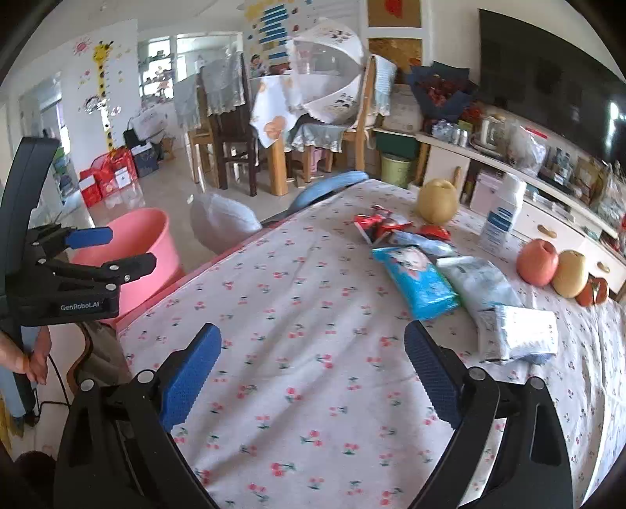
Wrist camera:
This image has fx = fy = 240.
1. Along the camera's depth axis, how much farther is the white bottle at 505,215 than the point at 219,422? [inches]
Around 5.0 inches
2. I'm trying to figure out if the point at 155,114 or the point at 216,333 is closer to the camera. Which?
The point at 216,333
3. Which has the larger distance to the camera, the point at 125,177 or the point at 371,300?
The point at 125,177
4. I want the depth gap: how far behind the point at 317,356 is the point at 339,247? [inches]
Around 5.1 inches
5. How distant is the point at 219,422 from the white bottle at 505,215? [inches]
Around 17.5 inches
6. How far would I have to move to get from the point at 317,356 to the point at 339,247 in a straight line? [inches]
Around 6.7 inches
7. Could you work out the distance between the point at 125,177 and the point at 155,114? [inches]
Around 35.5 inches
